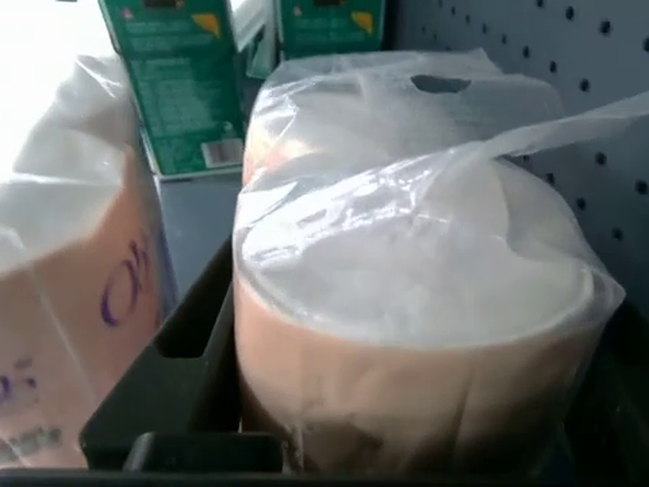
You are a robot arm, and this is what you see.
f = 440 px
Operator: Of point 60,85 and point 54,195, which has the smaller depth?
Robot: point 54,195
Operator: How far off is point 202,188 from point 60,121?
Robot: 12.0in
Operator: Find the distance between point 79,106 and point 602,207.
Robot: 9.4in
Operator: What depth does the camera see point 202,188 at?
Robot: 18.3in
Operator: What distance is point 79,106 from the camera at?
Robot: 6.8in
